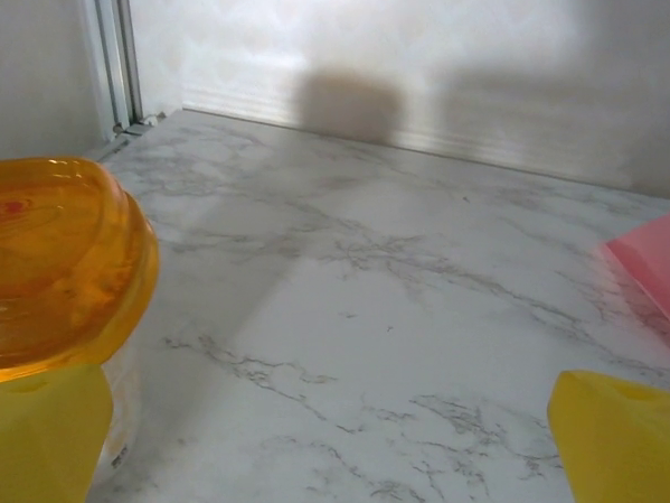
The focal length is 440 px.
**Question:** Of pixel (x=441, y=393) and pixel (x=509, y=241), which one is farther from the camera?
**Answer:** pixel (x=509, y=241)

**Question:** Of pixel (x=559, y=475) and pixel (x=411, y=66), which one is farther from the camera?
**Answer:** pixel (x=411, y=66)

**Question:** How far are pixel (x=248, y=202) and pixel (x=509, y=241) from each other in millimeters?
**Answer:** 223

